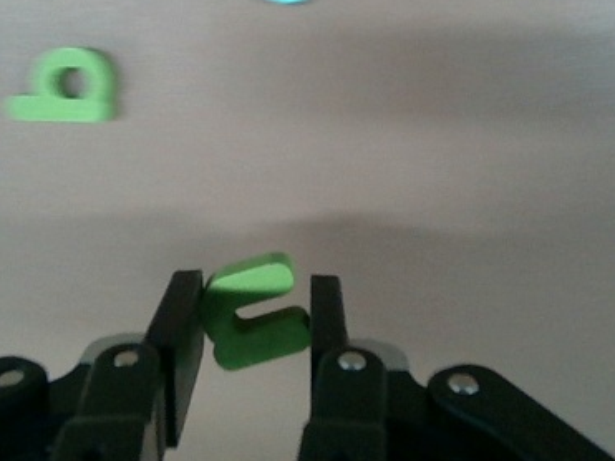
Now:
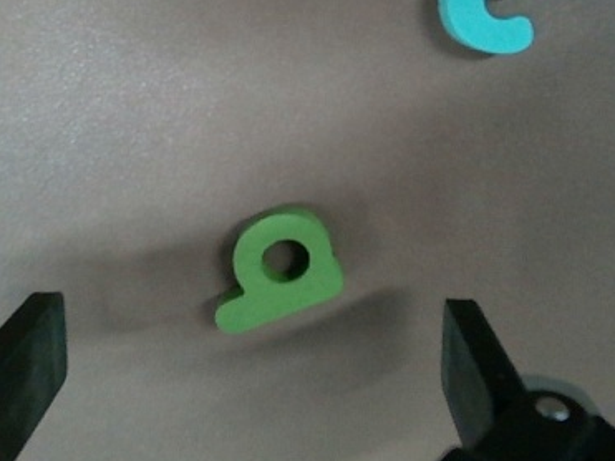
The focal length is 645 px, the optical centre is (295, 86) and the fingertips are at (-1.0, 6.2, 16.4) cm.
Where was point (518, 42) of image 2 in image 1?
out of view
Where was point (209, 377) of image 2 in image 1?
out of view
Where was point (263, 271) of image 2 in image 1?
[52, 83]
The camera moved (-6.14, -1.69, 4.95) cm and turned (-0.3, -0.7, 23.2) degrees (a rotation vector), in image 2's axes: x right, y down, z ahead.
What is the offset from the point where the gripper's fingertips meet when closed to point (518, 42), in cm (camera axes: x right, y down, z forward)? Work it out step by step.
Same point in image 1: out of view, so can't triangulate
Depth by eye ≈ 14.8 cm
Right of the camera = (x − centre x) × depth / focal length = (518 − 295) × 14.8 / 645 = 5.1 cm
Down from the camera = (y − centre y) × depth / focal length = (42 − 86) × 14.8 / 645 = -1.0 cm
From the fingertips = (right, down, depth) − fingertips = (5.1, -1.0, 14.8) − (-1.0, 6.2, 16.4) = (6.1, -7.2, -1.6) cm
If I closed now, would that point be between the fingertips? no
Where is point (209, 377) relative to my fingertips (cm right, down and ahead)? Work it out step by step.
Same point in image 1: out of view, so can't triangulate
Depth by eye ≈ 16.4 cm
Right of the camera = (x − centre x) × depth / focal length = (209 − 295) × 16.4 / 645 = -2.2 cm
Down from the camera = (y − centre y) × depth / focal length = (377 − 86) × 16.4 / 645 = 7.4 cm
From the fingertips = (right, down, depth) − fingertips = (-2.2, 7.4, 16.4) − (-1.0, 6.2, 16.4) = (-1.2, 1.2, 0.0) cm
If I closed now, would that point be between the fingertips? maybe
